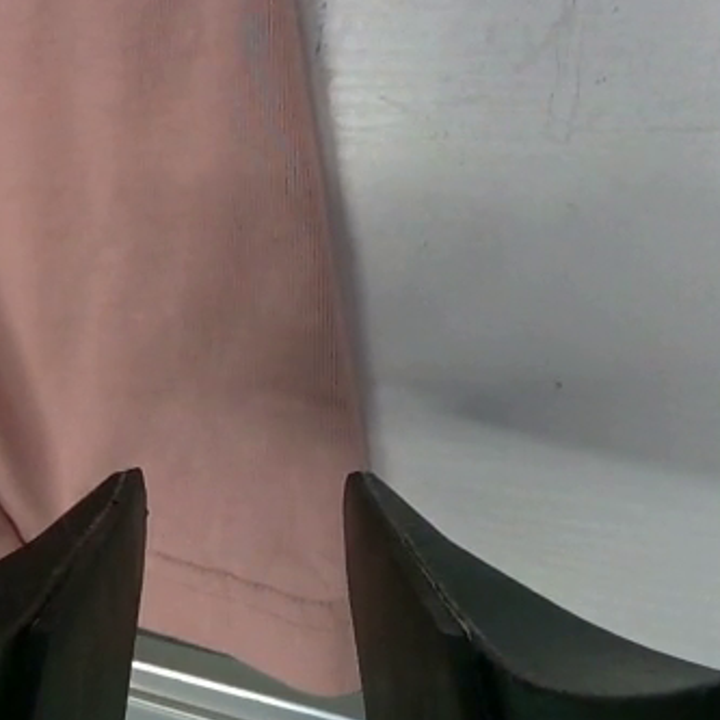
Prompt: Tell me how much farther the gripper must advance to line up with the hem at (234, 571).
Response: 1.2 cm

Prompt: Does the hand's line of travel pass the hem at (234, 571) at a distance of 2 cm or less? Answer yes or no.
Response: No

